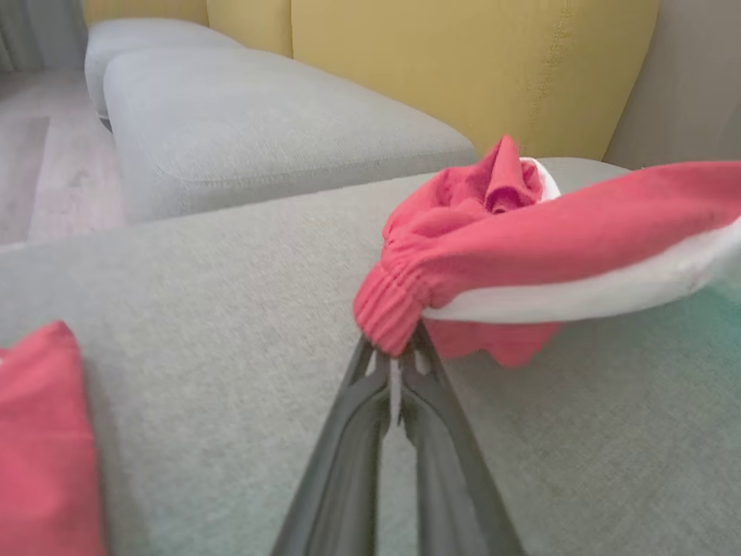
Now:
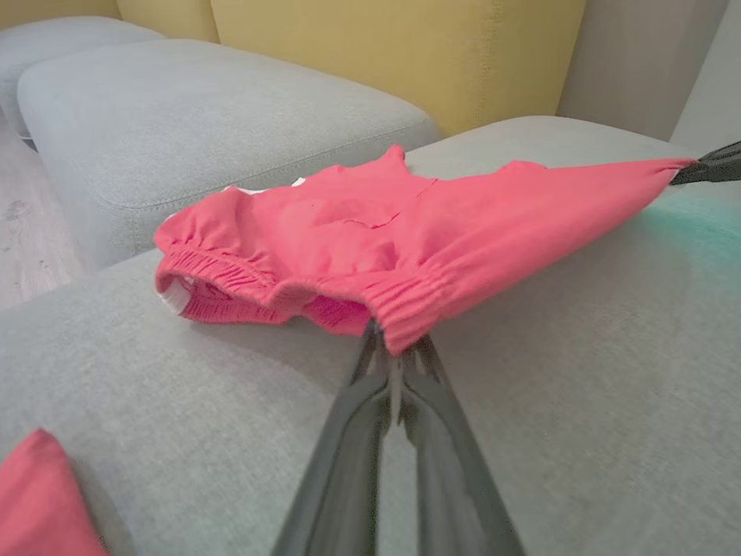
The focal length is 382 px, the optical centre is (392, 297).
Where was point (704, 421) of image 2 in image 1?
[696, 444]
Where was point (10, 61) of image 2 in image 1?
[103, 47]
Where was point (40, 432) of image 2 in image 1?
[60, 324]
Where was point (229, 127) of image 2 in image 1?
[286, 126]
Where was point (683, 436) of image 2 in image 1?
[671, 452]
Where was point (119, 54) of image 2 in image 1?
[201, 54]
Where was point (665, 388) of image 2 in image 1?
[660, 406]
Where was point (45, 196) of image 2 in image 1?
[109, 171]
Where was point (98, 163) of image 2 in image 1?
[163, 139]
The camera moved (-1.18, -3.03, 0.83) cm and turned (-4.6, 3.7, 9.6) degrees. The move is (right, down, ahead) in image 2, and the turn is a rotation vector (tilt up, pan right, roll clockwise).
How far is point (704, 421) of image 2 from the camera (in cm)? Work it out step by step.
Match in image 1: (696, 444)
Lens distortion: too large to triangulate
Depth by eye ~ 18.4 cm
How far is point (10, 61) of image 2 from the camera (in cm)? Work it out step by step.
Match in image 1: (103, 47)
Lens distortion: too large to triangulate
Depth by eye ~ 108.5 cm
